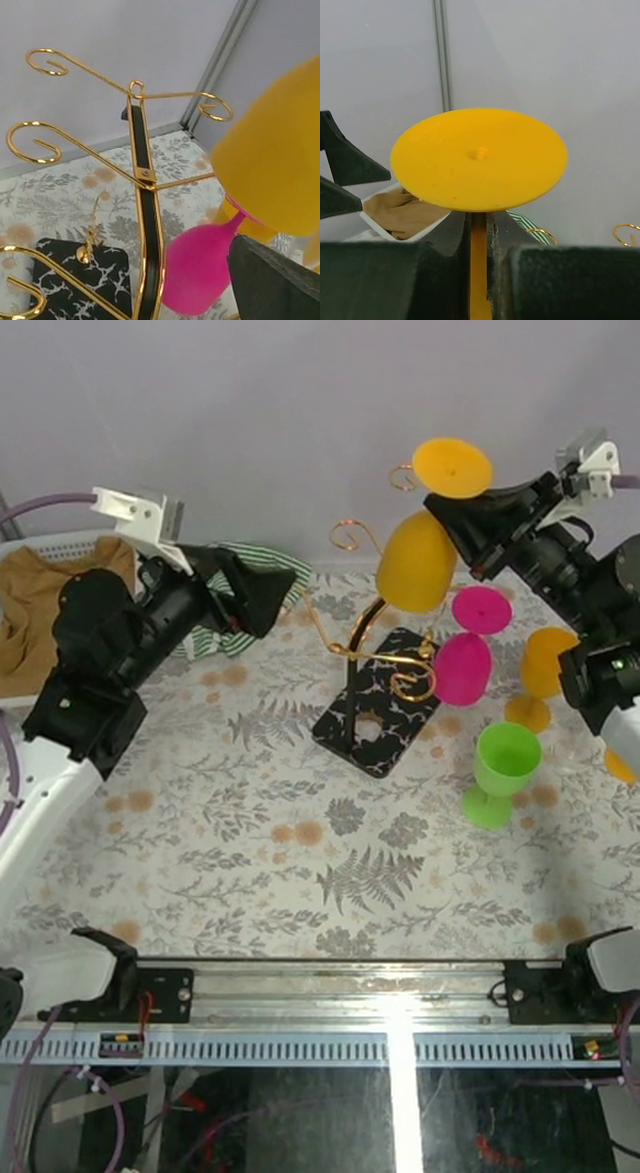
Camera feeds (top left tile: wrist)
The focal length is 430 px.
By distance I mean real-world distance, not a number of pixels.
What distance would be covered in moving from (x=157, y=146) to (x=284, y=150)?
67.5cm

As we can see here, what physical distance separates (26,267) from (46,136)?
0.843 ft

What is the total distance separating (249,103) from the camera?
3.039 feet

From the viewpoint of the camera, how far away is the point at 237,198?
0.843ft

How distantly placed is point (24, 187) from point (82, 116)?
6.90 inches

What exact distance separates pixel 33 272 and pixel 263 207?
1.360 feet

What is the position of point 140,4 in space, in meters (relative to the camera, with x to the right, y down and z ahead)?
(-0.032, -0.246, 0.690)

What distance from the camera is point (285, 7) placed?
827mm

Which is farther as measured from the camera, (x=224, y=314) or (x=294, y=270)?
(x=224, y=314)

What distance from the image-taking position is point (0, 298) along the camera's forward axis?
0.53 metres

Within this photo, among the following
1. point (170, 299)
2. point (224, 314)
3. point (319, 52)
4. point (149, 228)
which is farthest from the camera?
point (319, 52)

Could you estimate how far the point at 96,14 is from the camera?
643 millimetres

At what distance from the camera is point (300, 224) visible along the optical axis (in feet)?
0.83

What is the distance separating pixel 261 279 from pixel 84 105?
67.6cm

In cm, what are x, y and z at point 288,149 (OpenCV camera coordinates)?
(6.7, -0.5, 23.6)

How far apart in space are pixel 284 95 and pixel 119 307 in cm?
42.0

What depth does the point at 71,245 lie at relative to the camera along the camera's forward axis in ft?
2.02

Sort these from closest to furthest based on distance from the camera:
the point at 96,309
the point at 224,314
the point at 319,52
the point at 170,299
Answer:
the point at 170,299 < the point at 96,309 < the point at 224,314 < the point at 319,52

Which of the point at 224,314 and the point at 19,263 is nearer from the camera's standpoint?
the point at 19,263

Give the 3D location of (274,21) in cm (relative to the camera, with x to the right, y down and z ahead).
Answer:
(21.2, -25.9, 84.9)

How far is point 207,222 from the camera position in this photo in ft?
2.58

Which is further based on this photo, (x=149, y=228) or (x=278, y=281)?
(x=149, y=228)

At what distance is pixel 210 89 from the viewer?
38.37 inches
